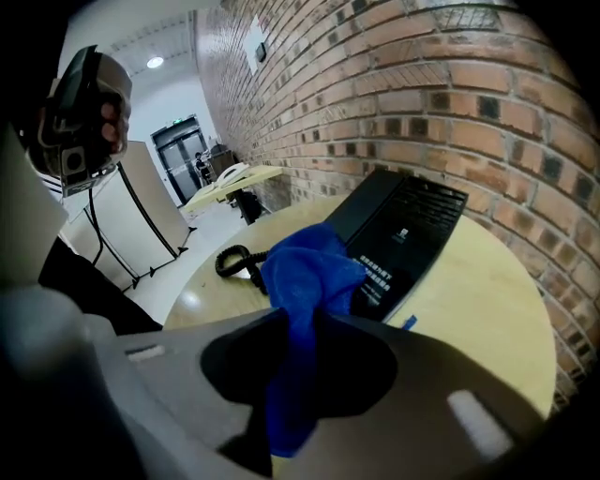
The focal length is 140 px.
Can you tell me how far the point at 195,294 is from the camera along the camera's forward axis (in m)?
0.193

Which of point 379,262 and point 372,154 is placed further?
point 372,154

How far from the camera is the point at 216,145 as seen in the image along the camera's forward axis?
8.733 feet

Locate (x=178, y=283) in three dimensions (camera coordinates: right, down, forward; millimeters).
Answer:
(-1381, 492, 1270)

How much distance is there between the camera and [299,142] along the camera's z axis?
0.620 m

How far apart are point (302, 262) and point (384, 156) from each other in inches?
15.90

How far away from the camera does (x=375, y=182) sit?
0.159 metres

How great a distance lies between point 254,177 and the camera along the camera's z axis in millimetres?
764

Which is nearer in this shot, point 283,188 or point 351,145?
point 351,145

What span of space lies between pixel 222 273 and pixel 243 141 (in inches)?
72.93

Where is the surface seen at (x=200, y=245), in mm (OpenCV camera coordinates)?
(-1502, 76, 1853)

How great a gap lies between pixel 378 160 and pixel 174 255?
2511 mm

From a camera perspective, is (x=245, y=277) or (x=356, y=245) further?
(x=245, y=277)

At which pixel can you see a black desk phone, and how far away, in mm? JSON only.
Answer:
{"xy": [404, 230], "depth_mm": 111}

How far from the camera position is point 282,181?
40.51 inches

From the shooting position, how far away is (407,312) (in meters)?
0.120

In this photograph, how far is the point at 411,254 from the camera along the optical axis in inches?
3.85

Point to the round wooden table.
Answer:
(479, 301)

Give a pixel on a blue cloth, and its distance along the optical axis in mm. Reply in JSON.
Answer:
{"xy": [309, 271], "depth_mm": 107}

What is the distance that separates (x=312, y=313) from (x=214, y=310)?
0.153m
